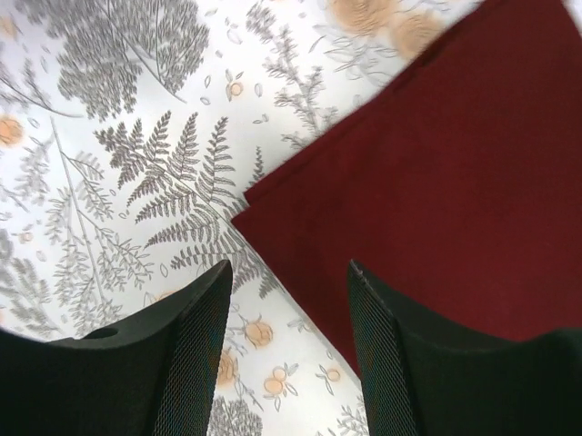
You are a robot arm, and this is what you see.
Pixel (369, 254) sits 8.7 inches from the camera.
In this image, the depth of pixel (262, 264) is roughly 9.3 inches.
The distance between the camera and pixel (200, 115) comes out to 9.0 inches.
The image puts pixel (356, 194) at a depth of 8.6 inches.
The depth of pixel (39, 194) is 9.6 inches.
